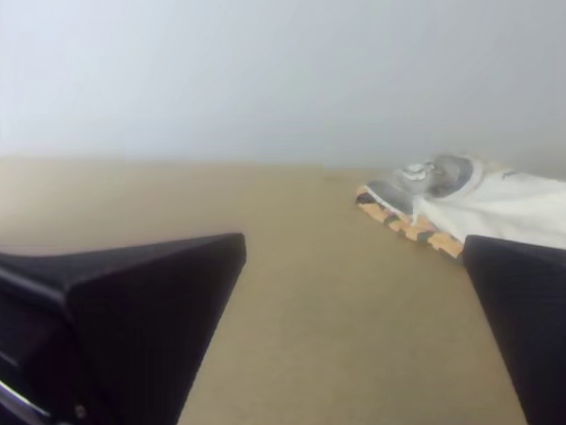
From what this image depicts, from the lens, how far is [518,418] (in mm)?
166

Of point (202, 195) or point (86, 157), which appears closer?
point (202, 195)

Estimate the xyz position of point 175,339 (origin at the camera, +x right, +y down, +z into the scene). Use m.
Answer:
(-0.026, 0.030, 0.078)

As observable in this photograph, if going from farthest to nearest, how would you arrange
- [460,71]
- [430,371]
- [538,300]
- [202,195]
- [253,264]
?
[460,71] > [202,195] > [253,264] > [430,371] > [538,300]

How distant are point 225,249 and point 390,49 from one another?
0.652 m

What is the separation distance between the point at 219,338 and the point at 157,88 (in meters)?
0.672

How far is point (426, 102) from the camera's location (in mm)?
655

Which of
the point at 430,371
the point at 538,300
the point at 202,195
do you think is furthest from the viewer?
the point at 202,195

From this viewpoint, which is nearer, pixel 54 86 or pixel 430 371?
pixel 430 371

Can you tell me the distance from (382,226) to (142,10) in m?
0.710

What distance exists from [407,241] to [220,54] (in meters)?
0.562

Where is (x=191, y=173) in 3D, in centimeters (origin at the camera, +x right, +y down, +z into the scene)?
(-15.4, -6.1, 58.5)

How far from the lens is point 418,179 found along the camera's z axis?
0.398 meters

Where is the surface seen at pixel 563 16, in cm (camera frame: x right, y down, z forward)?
(57.6, -39.8, 48.9)

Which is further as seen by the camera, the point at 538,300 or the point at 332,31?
the point at 332,31

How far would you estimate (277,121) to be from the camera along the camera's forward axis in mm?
745

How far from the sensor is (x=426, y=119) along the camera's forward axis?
2.205ft

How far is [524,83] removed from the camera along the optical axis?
0.585 meters

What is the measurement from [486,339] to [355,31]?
1.953 ft

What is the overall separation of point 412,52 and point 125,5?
0.671 meters

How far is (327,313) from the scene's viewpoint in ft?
0.950

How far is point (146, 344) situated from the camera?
6.9 cm

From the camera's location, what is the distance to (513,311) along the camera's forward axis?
0.073m
